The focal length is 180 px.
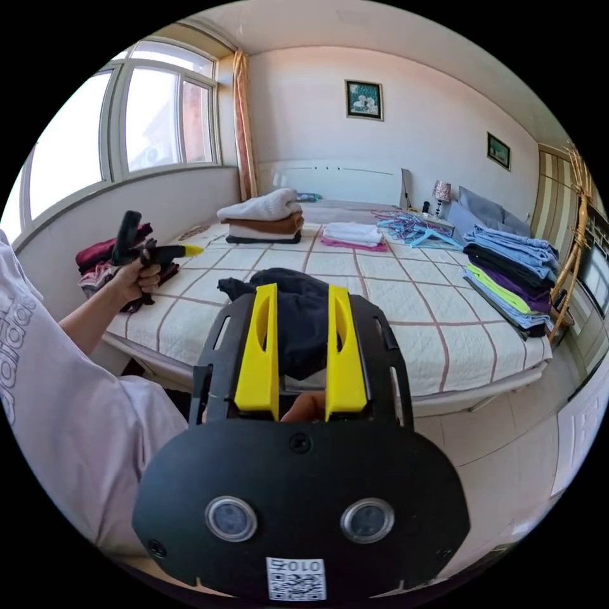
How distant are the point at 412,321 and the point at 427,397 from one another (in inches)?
7.24

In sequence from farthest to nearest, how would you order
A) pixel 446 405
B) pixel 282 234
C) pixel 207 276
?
pixel 282 234 → pixel 207 276 → pixel 446 405

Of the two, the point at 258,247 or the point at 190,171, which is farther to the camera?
the point at 190,171

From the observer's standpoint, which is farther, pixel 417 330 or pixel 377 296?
pixel 377 296

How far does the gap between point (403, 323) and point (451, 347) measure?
5.27 inches

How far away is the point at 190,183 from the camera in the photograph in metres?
1.035

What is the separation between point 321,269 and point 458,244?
94.1cm

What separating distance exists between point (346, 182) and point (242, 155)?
125.2 centimetres

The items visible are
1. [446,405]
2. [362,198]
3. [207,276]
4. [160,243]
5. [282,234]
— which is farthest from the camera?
[362,198]

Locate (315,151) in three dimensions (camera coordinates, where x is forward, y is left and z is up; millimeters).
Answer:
(1627, -128, 1888)

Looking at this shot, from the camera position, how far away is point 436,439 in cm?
56.0

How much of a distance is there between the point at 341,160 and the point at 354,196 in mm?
473

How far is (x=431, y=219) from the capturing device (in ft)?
5.348

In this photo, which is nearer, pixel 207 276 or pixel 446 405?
pixel 446 405

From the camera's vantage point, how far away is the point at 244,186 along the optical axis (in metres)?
1.698

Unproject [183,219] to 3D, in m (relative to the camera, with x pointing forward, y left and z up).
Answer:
(1.065, 0.931, 0.686)

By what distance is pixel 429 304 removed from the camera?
1.386 ft

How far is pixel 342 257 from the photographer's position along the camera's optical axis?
2.086ft

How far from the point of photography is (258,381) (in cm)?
6.5

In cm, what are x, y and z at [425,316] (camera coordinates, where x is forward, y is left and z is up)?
(39.0, -30.7, -1.8)

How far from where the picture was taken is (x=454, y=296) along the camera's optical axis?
0.451m

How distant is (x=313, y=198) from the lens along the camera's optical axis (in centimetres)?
175.4

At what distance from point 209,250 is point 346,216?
97.4cm
